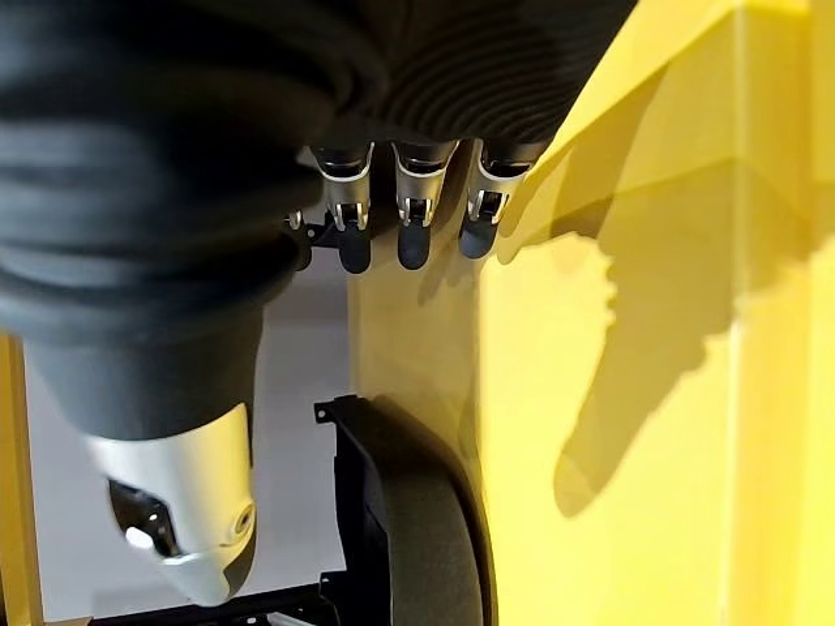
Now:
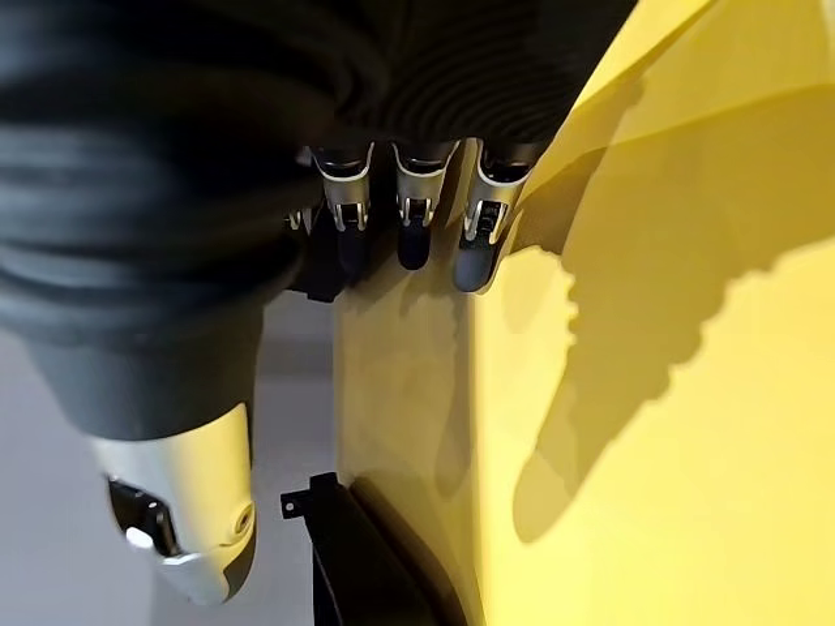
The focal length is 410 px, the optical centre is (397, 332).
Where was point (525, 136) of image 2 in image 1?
on the gripper
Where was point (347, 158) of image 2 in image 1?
on the gripper
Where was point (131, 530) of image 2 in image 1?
on the gripper
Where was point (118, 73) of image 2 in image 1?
on the gripper
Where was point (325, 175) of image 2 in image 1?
on the gripper
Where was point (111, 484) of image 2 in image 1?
on the gripper
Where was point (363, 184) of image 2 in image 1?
on the gripper
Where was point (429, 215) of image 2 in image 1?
on the gripper
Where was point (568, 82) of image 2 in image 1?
on the gripper
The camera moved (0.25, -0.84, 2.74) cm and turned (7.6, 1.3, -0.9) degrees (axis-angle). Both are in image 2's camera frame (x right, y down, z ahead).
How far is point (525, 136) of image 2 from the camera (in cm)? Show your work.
Match in image 1: it moves with the camera, so can't triangulate
Depth by eye ≈ 8.6 cm
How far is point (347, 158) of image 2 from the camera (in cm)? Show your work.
Match in image 1: it moves with the camera, so can't triangulate
Depth by eye ≈ 12.9 cm
